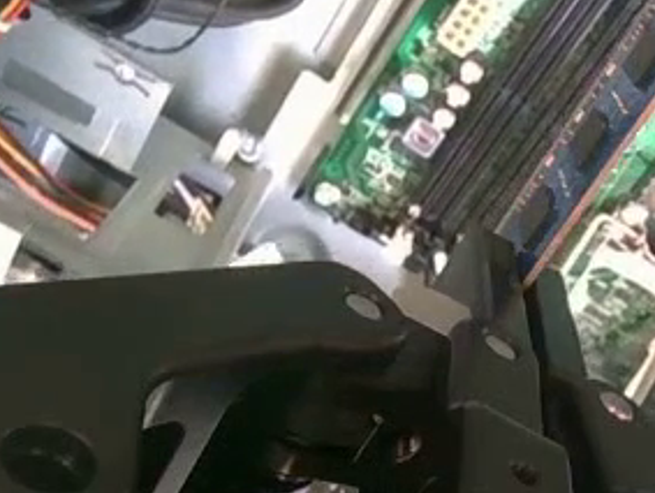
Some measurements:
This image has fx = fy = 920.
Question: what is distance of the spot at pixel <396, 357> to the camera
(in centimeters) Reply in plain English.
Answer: The distance between the lens and the spot at pixel <396, 357> is 11.1 centimeters.

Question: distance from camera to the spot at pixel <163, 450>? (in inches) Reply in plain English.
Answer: From the lens, the spot at pixel <163, 450> is about 3.7 inches away.

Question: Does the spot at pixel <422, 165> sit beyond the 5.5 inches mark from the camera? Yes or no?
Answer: Yes.

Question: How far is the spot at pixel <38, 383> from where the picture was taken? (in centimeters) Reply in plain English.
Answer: Along the camera's viewing axis, the spot at pixel <38, 383> is 7.9 centimeters out.

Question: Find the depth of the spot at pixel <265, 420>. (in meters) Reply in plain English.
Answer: The range from the camera to the spot at pixel <265, 420> is 0.106 meters.

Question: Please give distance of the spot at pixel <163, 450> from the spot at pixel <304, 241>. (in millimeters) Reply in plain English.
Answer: In the real scene, the spot at pixel <163, 450> and the spot at pixel <304, 241> are separated by 259 millimeters, point to point.

